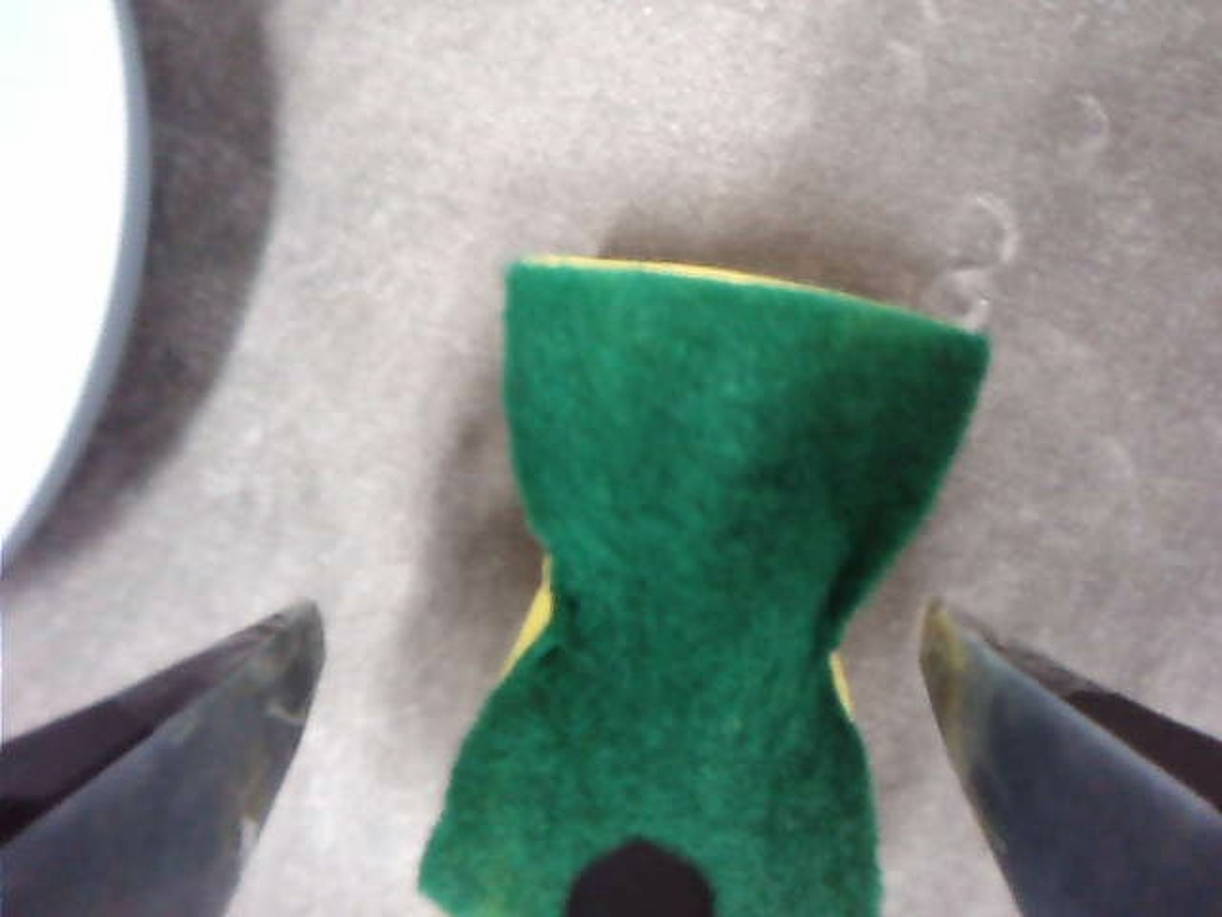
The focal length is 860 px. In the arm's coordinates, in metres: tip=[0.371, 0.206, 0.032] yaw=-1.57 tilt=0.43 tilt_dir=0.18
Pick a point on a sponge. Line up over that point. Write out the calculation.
Sponge: at (736, 440)
Going straight down, the gripper lands at: (625, 622)
Error right in the image ≈ 0.016 m
Error up in the image ≈ 0.027 m
Image right, in the arm's axes = (cos(yaw), sin(yaw)) = (cos(-1.57), sin(-1.57)) = (0.001, -1.000)
Image up, in the arm's axes = (-sin(yaw), cos(yaw)) = (1.000, 0.001)
Move = error right · image right + error up · image up = 0.016 · (0.001, -1.000) + 0.027 · (1.000, 0.001) = (0.027, -0.016) m
Goal = tip + move = (0.371, 0.206) + (0.027, -0.016) = (0.398, 0.190) m
Length of the move = √(0.027² + (-0.016)²) = 0.031 m
Lined up already (within 0.02 m)? 0.031 ≥ 0.02, so no
